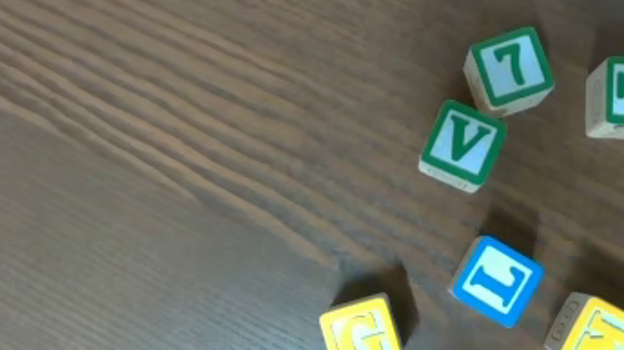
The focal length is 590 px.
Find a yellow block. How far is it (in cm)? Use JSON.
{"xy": [360, 336], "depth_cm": 25.5}
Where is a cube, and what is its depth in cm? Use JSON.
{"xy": [505, 66], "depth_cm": 25.8}
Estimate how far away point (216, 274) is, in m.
0.291
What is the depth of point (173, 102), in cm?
29.8
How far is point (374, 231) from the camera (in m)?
0.288
